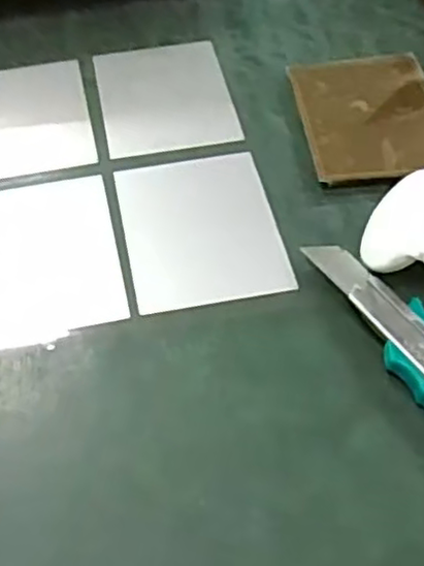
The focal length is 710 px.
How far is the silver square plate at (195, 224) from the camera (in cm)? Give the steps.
Edges: (126, 249), (276, 223)
Real span ~ 8.1 cm
Span in pixels = sqrt((276 - 126)**2 + (249 - 223)**2) = 152 px
Depth = focal length * real span / span in pixels = 710 * 8.1 / 152 = 37.8 cm
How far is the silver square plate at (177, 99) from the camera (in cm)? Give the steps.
Edges: (101, 109), (229, 90)
Real span ~ 8.0 cm
Span in pixels = sqrt((229 - 101)**2 + (109 - 90)**2) = 129 px
Depth = focal length * real span / span in pixels = 710 * 8.0 / 129 = 44.0 cm
